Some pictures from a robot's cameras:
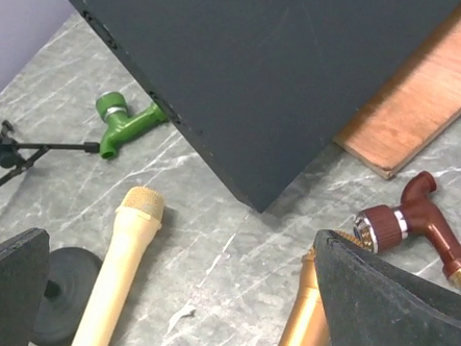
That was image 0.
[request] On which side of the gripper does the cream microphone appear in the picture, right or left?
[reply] left
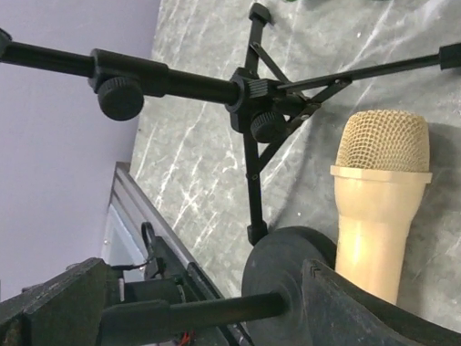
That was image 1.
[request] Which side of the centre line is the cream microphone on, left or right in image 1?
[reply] right
